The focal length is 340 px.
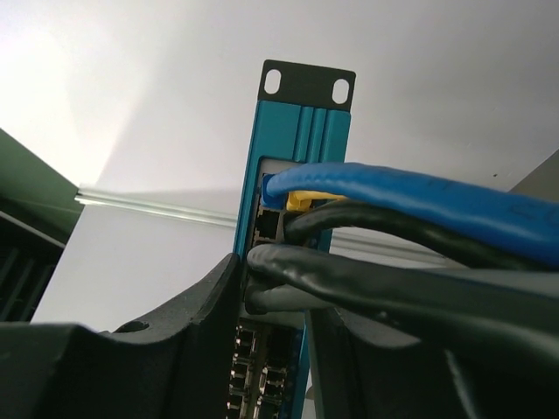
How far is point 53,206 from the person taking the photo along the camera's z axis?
1588 mm

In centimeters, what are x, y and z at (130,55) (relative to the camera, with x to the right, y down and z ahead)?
(-18.2, -18.9, 41.8)

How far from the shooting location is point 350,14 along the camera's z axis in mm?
317

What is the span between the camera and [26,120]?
61.3cm

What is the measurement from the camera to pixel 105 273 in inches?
32.77

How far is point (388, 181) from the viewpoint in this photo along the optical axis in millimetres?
68

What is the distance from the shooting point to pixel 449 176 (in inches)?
20.23

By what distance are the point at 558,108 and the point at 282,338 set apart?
1.302 ft

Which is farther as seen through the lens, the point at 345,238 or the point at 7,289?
the point at 7,289

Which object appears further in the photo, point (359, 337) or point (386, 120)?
point (386, 120)

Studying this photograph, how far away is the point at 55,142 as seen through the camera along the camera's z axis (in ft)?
2.194

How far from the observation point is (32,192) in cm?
147.7

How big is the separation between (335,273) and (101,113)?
0.586m

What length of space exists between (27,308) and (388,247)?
8.231 feet

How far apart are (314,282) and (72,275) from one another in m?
0.938

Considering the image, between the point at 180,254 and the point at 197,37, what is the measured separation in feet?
1.871

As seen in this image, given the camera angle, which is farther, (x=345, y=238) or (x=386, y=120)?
(x=345, y=238)

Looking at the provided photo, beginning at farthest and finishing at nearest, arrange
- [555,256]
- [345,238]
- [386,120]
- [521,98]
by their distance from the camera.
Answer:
[345,238] > [386,120] > [521,98] > [555,256]

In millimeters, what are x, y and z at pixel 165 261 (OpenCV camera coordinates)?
(-277, 126, 833)

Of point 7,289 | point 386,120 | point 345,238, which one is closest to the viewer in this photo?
point 386,120

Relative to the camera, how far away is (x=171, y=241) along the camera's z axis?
848 mm

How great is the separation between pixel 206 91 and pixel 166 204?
1.537 ft

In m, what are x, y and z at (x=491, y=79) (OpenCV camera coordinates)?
(0.217, -0.133, 0.348)
